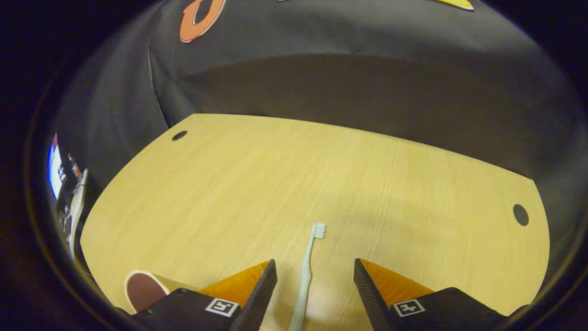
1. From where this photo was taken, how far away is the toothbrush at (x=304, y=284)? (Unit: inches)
5.7 inches
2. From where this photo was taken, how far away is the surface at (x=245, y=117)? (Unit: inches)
19.9 inches
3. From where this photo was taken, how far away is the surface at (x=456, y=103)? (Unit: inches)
7.7 inches
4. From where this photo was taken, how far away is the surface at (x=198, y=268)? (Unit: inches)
6.9 inches
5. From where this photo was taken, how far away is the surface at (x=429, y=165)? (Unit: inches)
9.8 inches
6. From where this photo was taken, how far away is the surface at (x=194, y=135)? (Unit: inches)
19.3 inches
